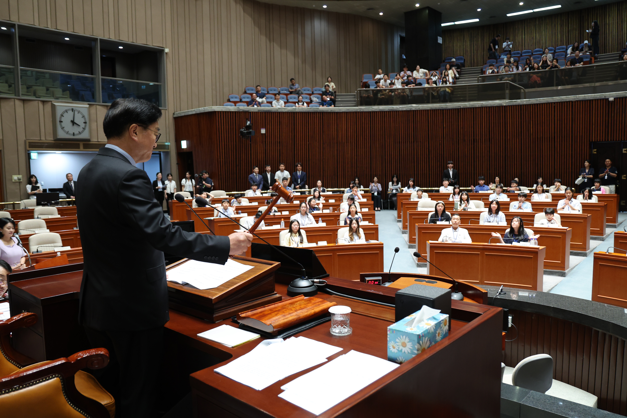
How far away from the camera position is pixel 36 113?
12547 millimetres

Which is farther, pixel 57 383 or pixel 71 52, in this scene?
pixel 71 52

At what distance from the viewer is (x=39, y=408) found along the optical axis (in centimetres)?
140

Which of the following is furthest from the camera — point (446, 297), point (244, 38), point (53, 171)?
point (244, 38)

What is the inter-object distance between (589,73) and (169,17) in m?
13.1

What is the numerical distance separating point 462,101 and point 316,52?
6626 mm

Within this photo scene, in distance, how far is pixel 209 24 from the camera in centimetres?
1566

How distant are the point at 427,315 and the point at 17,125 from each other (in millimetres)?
14052

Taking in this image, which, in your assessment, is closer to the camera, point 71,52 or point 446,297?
point 446,297

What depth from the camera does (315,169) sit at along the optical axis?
51.6 feet

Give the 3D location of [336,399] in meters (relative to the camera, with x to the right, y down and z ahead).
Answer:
(0.06, 0.47, 1.12)

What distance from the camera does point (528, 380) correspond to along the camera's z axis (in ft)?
7.99

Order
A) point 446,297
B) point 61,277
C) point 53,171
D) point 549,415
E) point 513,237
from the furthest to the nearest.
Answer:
point 53,171 > point 513,237 > point 61,277 > point 549,415 > point 446,297

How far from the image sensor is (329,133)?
15609 mm

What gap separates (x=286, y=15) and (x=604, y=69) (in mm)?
11036

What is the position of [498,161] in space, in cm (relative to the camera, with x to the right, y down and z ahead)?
(610, -158, 1483)

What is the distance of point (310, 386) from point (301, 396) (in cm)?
6

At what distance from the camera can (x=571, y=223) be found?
8.15 metres

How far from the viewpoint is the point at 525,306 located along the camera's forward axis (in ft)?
10.4

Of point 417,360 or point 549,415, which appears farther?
point 549,415

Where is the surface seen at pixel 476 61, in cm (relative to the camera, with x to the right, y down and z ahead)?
(779, -701, 2142)

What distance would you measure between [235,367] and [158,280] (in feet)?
1.67

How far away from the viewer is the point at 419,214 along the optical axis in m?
9.29
